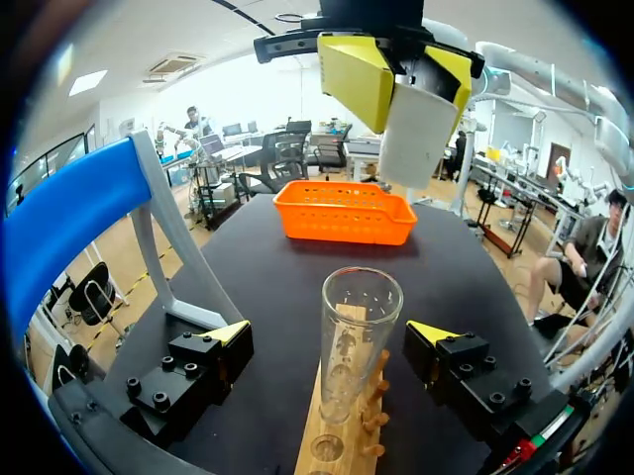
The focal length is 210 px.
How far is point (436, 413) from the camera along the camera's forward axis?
0.531 ft

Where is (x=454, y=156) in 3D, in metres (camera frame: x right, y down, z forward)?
(2.697, -1.932, 3.573)

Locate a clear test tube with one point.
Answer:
(359, 336)

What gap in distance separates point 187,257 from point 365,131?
5061 mm

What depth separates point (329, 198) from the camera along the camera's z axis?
0.53m

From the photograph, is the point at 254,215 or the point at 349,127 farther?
the point at 349,127

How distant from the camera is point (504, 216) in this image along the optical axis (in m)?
2.63

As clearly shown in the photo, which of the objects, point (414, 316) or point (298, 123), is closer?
point (414, 316)

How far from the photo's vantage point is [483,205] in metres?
2.02

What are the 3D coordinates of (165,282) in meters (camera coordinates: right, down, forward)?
(-0.239, 0.052, 0.243)

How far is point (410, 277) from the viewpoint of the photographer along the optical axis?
359 millimetres

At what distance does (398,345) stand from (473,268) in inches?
10.48

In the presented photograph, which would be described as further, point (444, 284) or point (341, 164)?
point (341, 164)

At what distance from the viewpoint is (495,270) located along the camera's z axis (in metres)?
0.36

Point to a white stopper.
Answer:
[416, 134]

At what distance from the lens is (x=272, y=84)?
3.86m

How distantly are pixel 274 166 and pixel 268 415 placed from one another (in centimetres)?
191.3

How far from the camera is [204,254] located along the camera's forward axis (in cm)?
40.3

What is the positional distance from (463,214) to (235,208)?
2.77 m
